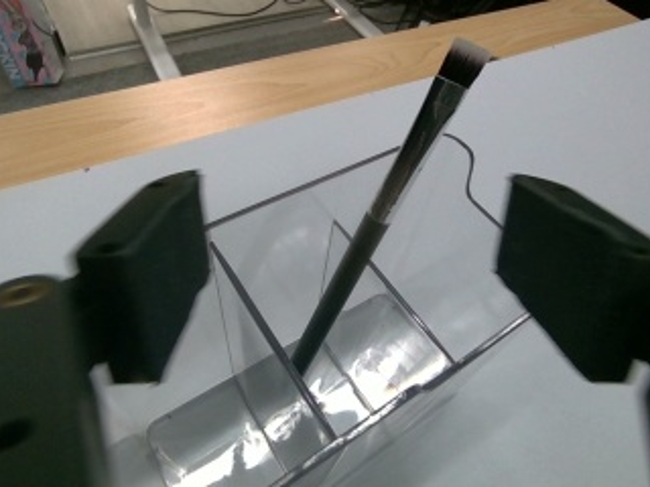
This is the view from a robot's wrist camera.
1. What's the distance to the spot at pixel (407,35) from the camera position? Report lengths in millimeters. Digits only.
429
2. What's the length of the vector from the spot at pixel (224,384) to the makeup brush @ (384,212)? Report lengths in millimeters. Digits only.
117
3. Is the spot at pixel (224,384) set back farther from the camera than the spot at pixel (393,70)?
no
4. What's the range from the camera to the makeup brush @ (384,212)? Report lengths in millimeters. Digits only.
106
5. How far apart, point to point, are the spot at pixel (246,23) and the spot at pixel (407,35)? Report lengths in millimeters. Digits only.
1418
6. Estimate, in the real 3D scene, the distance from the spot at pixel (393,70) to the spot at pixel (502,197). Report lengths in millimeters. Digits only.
176
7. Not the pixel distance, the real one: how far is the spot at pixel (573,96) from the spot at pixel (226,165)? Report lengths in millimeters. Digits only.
284
